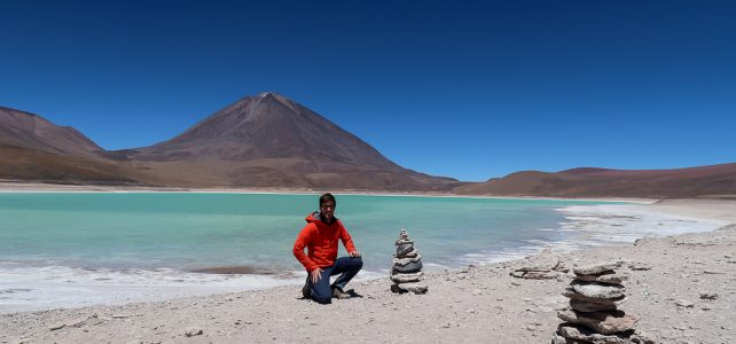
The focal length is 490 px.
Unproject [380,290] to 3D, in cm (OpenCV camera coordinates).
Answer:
(17, 170, 701)

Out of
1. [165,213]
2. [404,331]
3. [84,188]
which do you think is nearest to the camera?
[404,331]

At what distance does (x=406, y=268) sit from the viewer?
6742 millimetres

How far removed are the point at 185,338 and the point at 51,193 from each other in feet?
225

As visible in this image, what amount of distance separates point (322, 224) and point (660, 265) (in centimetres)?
613

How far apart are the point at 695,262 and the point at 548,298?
4424 millimetres

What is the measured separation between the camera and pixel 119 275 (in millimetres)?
8820

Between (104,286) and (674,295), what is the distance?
8251mm

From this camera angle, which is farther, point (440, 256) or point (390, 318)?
point (440, 256)

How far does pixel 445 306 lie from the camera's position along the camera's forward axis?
576cm

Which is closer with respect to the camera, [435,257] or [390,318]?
[390,318]

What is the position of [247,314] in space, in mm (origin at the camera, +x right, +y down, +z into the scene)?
(-1339, 1580, 5414)

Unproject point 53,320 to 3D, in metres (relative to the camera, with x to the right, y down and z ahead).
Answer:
(-3.46, 1.63, 5.38)

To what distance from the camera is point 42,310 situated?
245 inches

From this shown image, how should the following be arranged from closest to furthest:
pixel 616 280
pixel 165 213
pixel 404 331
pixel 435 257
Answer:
pixel 616 280
pixel 404 331
pixel 435 257
pixel 165 213

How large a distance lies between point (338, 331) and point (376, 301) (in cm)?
138

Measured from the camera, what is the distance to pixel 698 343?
14.2 ft

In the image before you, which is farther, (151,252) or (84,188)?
(84,188)

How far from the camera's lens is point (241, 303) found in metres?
6.10

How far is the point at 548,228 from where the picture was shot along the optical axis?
20812 mm

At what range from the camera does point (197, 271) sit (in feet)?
31.1

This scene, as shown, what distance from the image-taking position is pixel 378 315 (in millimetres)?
5398

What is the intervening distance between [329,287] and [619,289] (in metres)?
3.25
